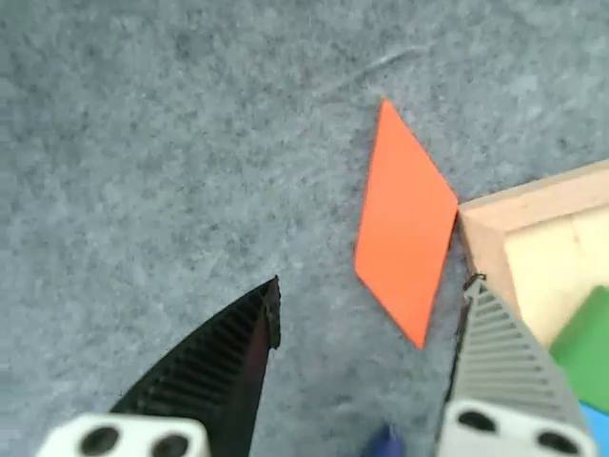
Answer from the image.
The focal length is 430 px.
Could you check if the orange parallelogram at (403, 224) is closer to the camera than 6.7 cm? No.
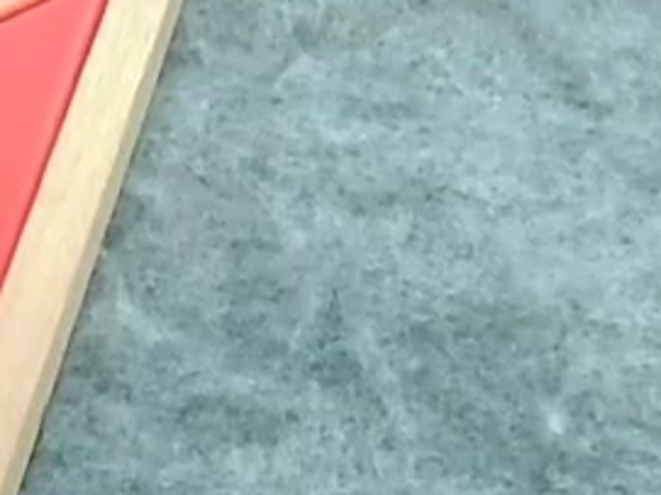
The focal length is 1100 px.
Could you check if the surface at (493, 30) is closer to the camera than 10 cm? No.
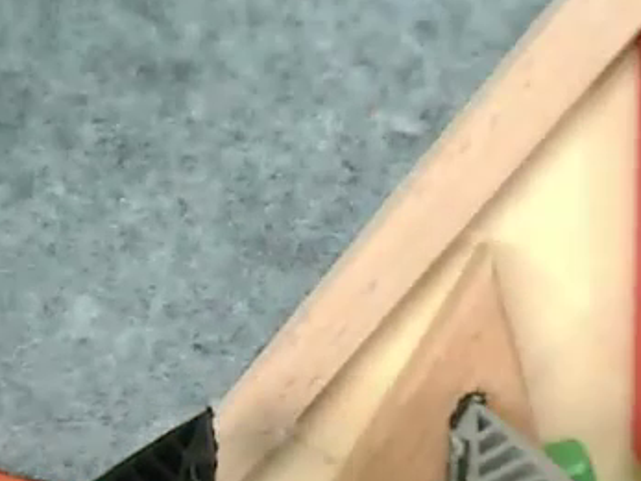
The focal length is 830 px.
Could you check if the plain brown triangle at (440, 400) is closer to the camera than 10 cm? No.
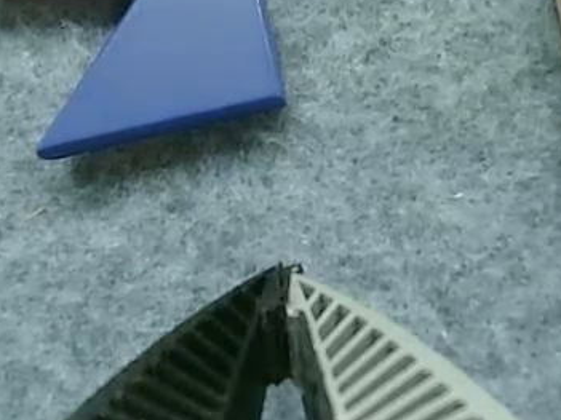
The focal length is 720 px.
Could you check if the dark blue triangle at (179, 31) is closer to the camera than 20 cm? Yes.
